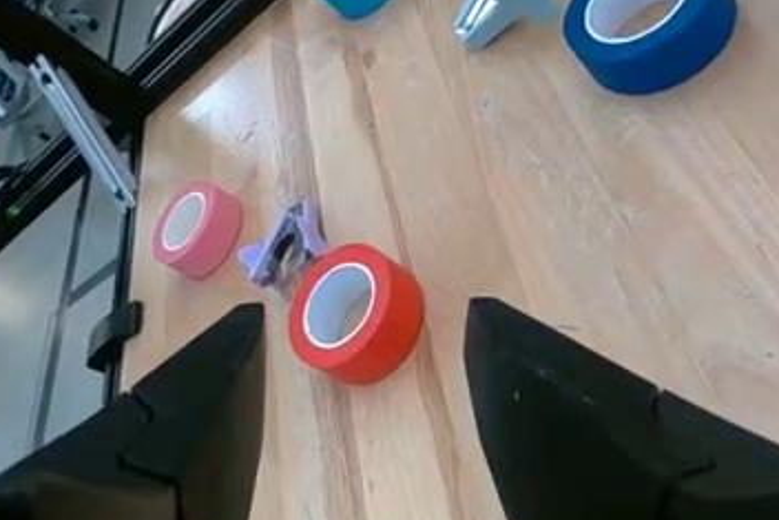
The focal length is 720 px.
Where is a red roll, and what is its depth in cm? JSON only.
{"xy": [359, 304], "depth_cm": 33.4}
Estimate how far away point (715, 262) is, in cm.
24.1
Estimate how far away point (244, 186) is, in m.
0.484
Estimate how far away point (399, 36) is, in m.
0.439
